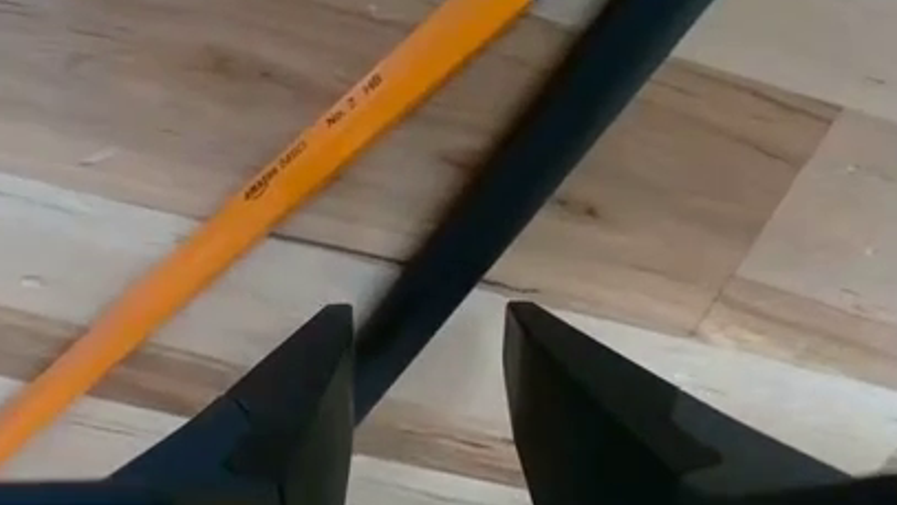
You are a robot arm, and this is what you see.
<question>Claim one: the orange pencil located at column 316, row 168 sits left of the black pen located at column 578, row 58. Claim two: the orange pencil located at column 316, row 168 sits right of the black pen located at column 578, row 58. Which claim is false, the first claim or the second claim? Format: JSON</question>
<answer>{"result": "the second claim"}</answer>
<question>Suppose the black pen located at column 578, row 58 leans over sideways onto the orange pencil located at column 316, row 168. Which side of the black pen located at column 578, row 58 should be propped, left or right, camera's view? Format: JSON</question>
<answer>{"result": "left"}</answer>
